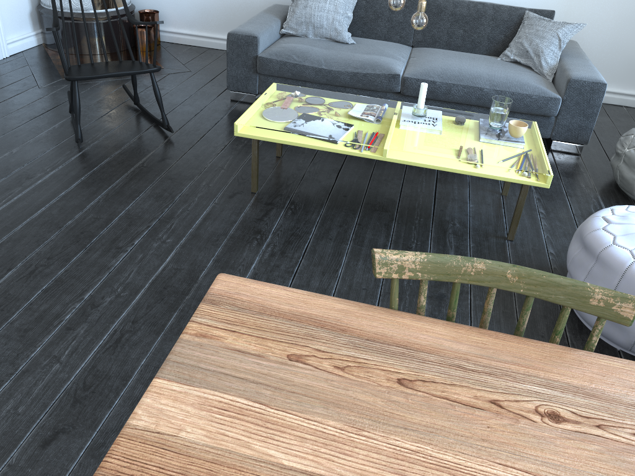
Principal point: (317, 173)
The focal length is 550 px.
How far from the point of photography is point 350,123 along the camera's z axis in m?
12.2

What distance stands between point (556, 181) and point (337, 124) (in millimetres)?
9134

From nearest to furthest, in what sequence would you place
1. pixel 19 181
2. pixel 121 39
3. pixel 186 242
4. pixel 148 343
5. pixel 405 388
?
pixel 405 388 → pixel 148 343 → pixel 186 242 → pixel 19 181 → pixel 121 39

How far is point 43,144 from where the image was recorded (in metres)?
3.04

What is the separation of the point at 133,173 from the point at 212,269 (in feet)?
2.99

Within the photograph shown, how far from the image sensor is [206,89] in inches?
156

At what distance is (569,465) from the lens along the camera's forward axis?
77 centimetres

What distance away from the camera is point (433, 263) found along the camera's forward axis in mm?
1007

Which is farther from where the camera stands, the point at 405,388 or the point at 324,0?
the point at 324,0

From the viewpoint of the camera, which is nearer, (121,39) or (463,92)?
(463,92)

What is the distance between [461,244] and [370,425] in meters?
1.77

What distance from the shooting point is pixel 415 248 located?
242 cm

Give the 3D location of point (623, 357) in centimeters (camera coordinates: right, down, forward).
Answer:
(108, 65, 193)

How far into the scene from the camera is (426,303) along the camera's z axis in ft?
6.92

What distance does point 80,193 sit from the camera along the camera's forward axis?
8.63 feet

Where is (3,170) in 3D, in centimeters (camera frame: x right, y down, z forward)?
(-159, -1, 276)

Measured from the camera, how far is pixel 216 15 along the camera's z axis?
15.6 feet

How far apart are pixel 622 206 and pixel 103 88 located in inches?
129

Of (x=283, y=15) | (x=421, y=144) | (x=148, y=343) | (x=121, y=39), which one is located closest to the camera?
(x=148, y=343)

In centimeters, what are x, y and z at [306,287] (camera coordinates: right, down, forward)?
(-4, 45, 214)

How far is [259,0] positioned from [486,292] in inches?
130

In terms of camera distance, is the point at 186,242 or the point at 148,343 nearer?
the point at 148,343

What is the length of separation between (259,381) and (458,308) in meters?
1.41
